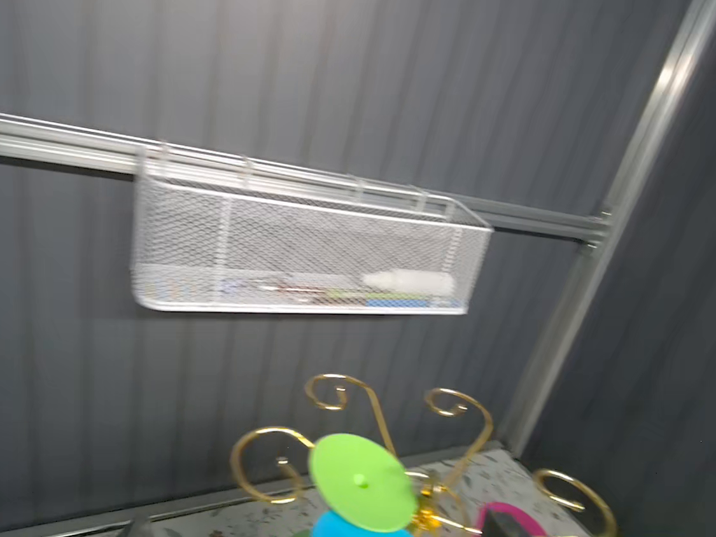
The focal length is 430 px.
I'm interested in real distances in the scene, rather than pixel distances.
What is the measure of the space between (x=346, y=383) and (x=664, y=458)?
20.87 inches

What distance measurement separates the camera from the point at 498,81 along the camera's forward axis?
60.8 centimetres

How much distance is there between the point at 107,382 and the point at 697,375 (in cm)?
85.5

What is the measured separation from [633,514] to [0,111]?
3.388ft

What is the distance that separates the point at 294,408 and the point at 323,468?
0.40 m

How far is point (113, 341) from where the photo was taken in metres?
0.48

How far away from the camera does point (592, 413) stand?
0.83 meters

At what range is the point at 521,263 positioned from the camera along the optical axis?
2.561 ft

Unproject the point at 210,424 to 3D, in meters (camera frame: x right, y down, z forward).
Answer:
(-0.215, 0.212, 0.593)

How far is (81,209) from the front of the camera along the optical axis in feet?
1.38

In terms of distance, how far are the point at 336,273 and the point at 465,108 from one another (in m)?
0.28

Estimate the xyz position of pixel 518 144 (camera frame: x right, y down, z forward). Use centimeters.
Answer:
(23.3, -16.9, 67.1)

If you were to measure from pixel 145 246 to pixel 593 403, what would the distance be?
2.711 feet

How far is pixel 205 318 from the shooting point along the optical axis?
1.740 feet

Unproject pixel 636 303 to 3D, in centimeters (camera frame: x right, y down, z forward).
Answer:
(47.4, 5.9, 78.6)

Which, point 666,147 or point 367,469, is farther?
point 666,147

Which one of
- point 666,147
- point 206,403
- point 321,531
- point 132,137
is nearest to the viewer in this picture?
point 321,531

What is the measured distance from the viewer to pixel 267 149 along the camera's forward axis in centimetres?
49.0

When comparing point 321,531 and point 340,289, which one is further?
point 340,289

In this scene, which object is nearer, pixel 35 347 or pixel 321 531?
pixel 321 531

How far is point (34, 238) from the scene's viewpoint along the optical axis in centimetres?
40.7

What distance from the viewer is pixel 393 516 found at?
0.858 feet

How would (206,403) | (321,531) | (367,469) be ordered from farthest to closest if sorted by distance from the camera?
(206,403)
(367,469)
(321,531)
